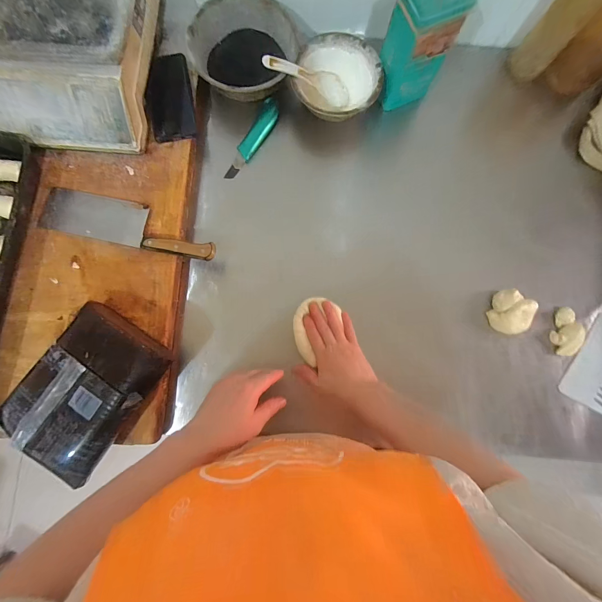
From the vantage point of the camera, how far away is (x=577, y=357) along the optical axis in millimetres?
534

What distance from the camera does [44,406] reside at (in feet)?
1.345

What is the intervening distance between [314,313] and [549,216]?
1.531 feet

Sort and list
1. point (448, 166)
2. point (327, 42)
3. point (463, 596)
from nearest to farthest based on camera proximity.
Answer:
point (463, 596) < point (327, 42) < point (448, 166)

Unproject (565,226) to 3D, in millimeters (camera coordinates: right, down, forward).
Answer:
(476, -134, 536)

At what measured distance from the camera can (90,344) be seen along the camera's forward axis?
41.9 centimetres

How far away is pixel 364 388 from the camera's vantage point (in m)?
0.459

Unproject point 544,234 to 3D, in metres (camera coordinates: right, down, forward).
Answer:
(0.449, -0.124, 0.550)

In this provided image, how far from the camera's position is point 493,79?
2.034ft

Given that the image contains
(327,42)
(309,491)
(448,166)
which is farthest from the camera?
(448,166)

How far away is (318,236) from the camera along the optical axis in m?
0.858

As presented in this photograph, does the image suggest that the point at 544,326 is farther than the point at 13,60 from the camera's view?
Yes

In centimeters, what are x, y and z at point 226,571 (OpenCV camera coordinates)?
(-4.4, 15.8, 17.4)

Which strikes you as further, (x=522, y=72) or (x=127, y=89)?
(x=522, y=72)

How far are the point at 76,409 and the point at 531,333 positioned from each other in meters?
0.745

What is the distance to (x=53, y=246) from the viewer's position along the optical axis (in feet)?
1.644

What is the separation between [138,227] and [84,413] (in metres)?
0.292

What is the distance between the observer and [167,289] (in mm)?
492

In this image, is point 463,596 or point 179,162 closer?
point 463,596

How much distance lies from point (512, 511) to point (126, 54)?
2.332ft

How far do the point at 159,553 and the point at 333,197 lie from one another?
31.95 inches

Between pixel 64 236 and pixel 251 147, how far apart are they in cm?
35.8

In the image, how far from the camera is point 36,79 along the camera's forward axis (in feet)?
1.464
